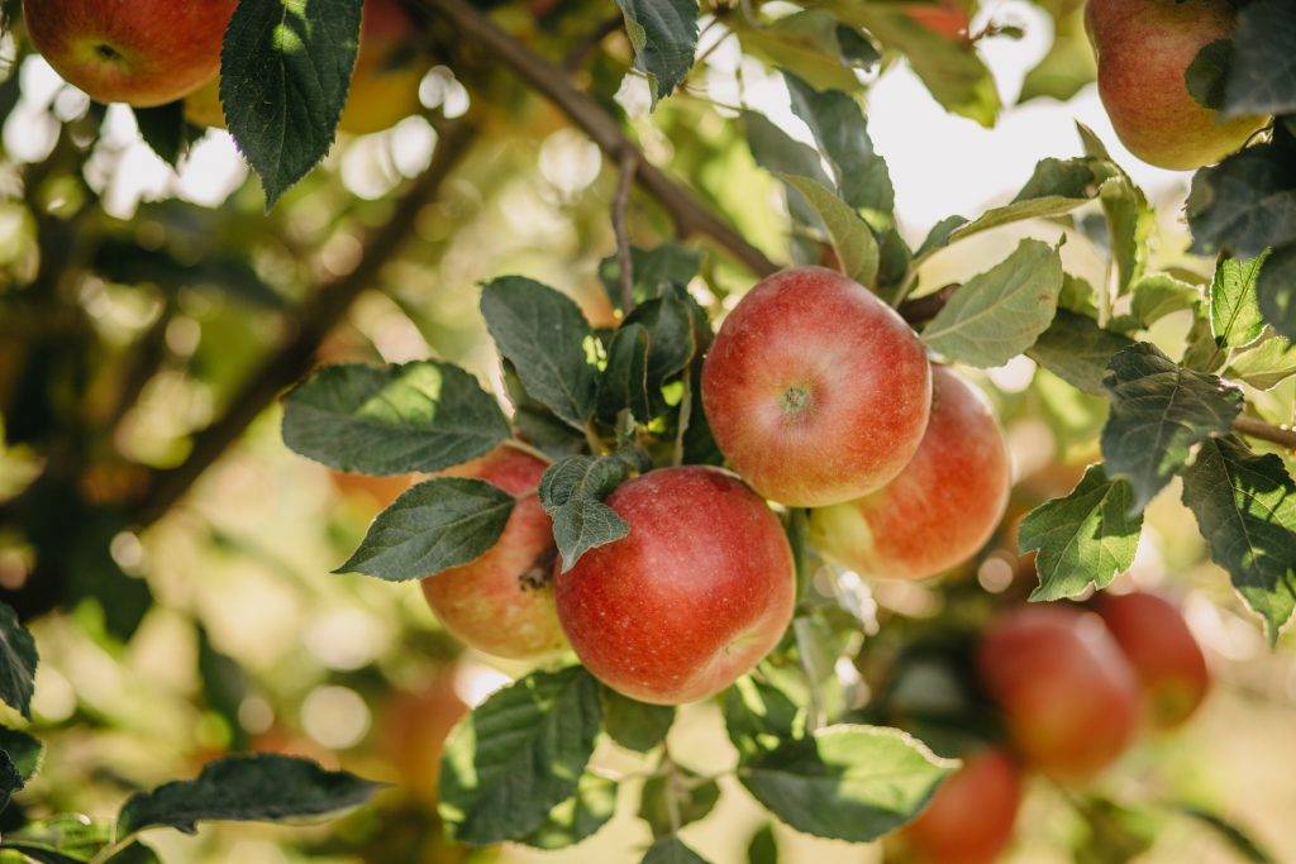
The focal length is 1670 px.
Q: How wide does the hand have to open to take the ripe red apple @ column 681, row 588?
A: 0.070 meters
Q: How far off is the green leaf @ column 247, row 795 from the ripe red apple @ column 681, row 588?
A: 0.162 meters
